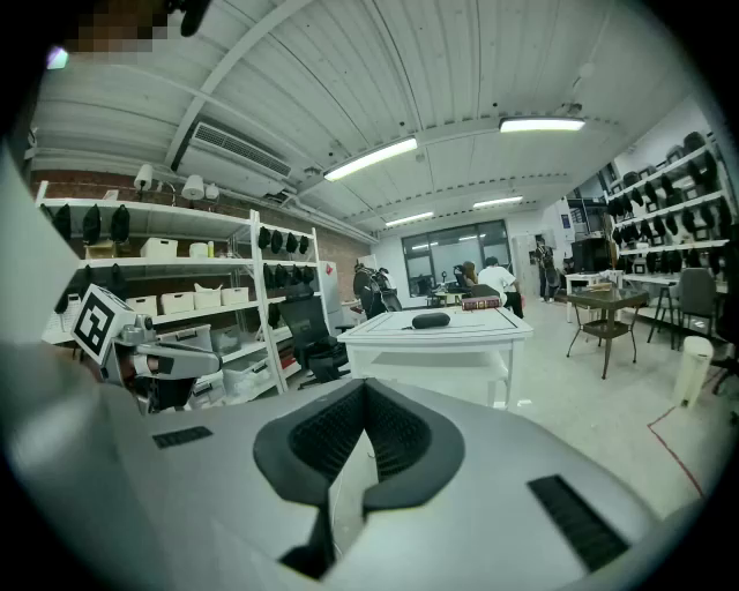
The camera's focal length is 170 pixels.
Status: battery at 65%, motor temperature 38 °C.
### Need depth of the point at (470, 346) from the camera. Round it. Spell it out.
fifty-seven centimetres

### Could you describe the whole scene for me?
A wide, round-edged view looks over a gripper into a bright room with a white ribbed ceiling and long light fixtures. A white table stands in the middle with a dark rounded item and a reddish item on it, while shelves on the left hold bins and dark hanging items and shelves on the right hold rows of dark objects. People are visible toward the back near dark windows.

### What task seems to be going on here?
The gripper seems to be facing a white table with a dark, rounded item on it, though it isn't holding anything obvious yet.

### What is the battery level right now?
The battery is at 65%.

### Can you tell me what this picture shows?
It's a fisheye view from a gripper of a workshop-like room with a white table, shelves along the sides and a few people in the background.

